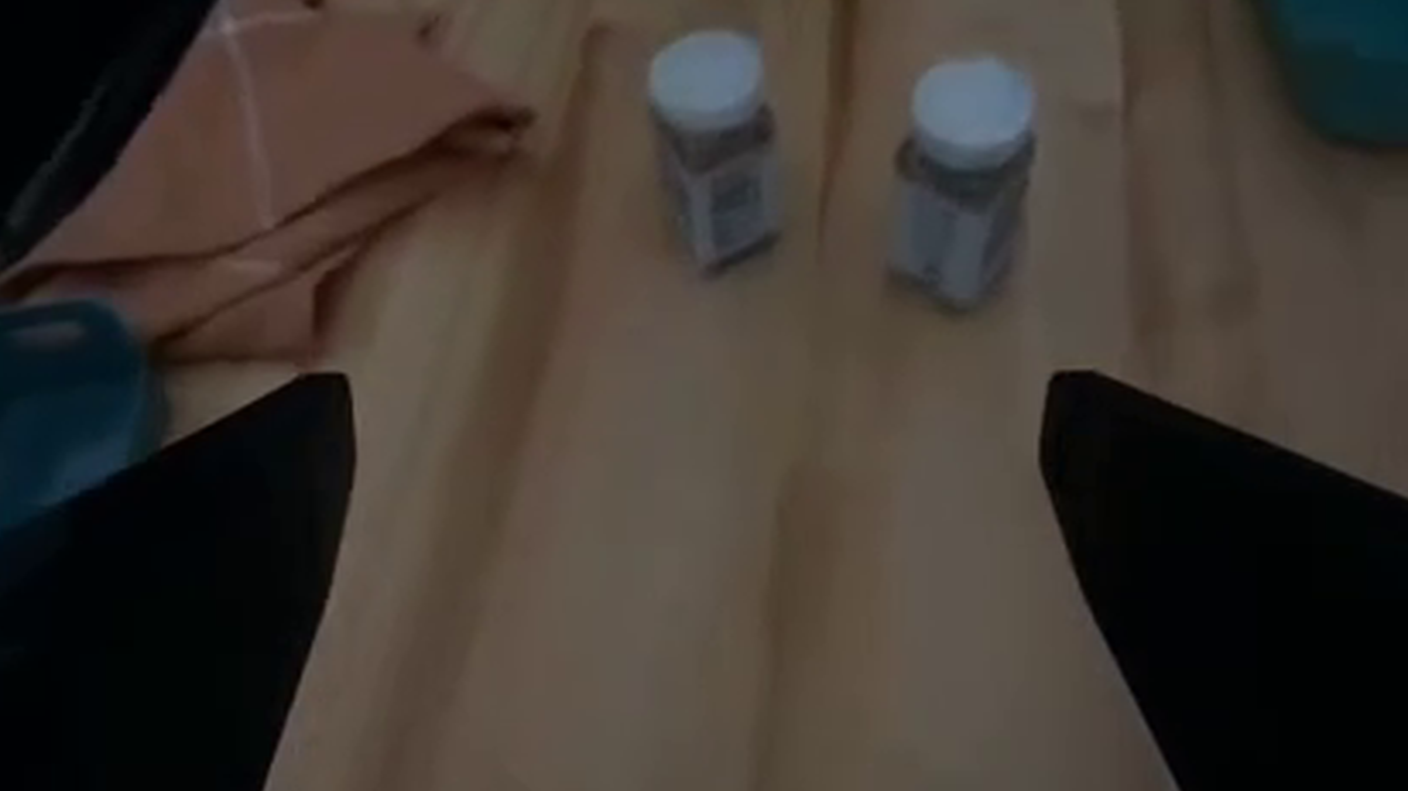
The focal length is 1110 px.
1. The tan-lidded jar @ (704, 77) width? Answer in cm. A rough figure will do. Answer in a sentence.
The real-world width of the tan-lidded jar @ (704, 77) is close to 5 centimetres.
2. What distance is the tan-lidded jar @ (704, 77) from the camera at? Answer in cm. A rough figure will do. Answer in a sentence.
Measured from the camera, the tan-lidded jar @ (704, 77) is 44 centimetres away.
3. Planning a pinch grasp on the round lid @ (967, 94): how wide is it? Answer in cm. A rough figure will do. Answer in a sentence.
The span of the round lid @ (967, 94) from edge to edge is 4 centimetres.
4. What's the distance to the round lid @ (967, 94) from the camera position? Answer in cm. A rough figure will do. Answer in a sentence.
The distance between the lens and the round lid @ (967, 94) is 41 centimetres.
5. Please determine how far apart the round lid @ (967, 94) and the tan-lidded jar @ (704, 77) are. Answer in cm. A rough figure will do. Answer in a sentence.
Taking depth into account, the round lid @ (967, 94) and the tan-lidded jar @ (704, 77) are 10 centimetres apart.
